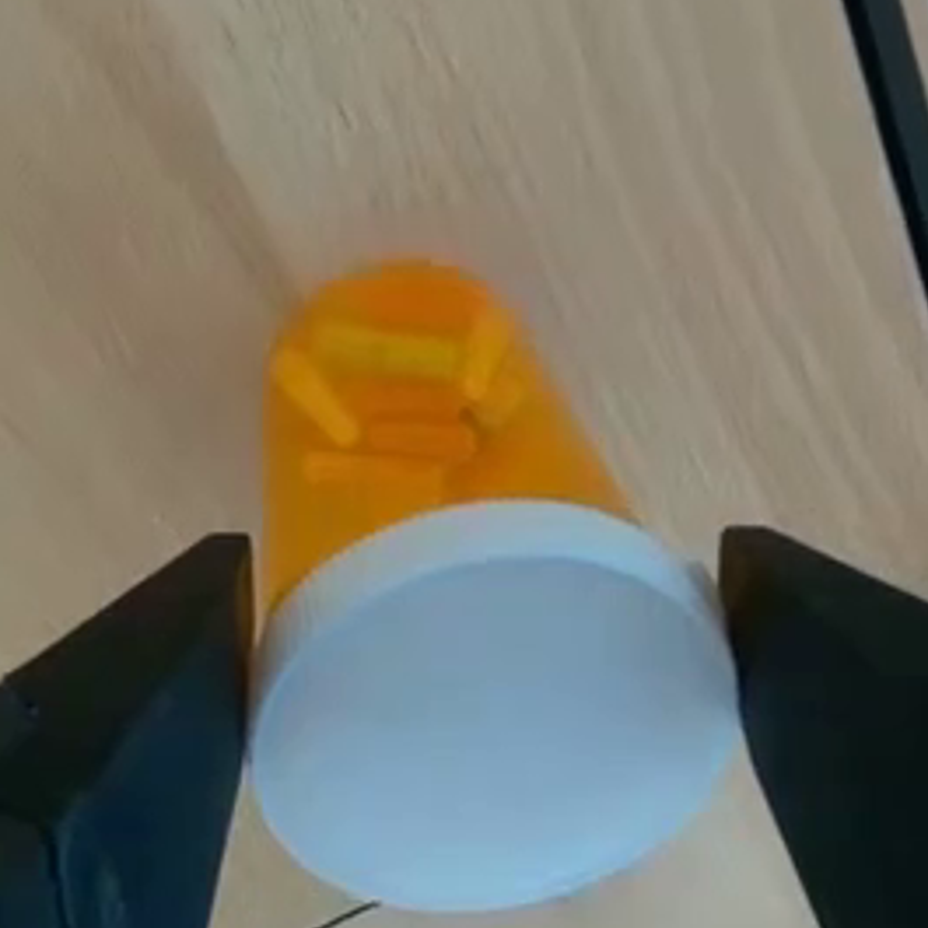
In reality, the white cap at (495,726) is 4.2 centimetres wide.
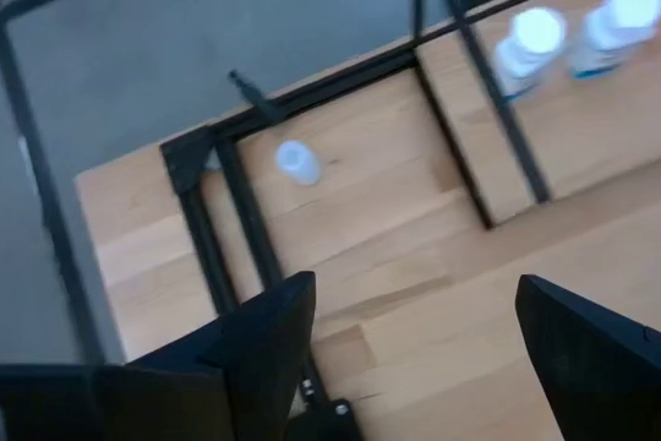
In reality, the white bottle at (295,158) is 3.2 centimetres wide.
